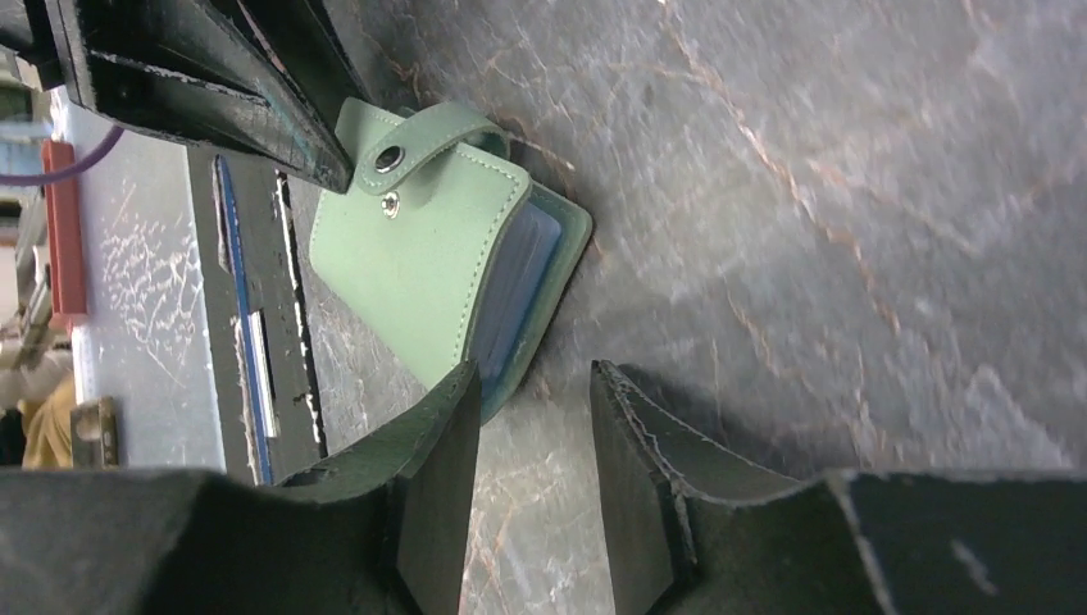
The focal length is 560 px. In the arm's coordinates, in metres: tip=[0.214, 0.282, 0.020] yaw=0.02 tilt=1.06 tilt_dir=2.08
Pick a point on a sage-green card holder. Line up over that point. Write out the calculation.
Sage-green card holder: at (409, 233)
Where the gripper would land: (570, 366)
Offset right in the picture ~ -0.039 m
Offset up in the picture ~ 0.039 m
Picture right, in the arm's axes = (cos(yaw), sin(yaw)) = (cos(0.02), sin(0.02)) = (1.000, 0.020)
Picture up, in the arm's axes = (-sin(yaw), cos(yaw)) = (-0.020, 1.000)
Move = offset right * picture right + offset up * picture up = -0.039 * (1.000, 0.020) + 0.039 * (-0.020, 1.000) = (-0.040, 0.038) m
New position = tip + move = (0.214, 0.282) + (-0.040, 0.038) = (0.174, 0.320) m
Distance to move = sqrt((-0.040)**2 + 0.038**2) = 0.055 m
Lined up already (within 0.02 m)? 0.055 >= 0.02, so no
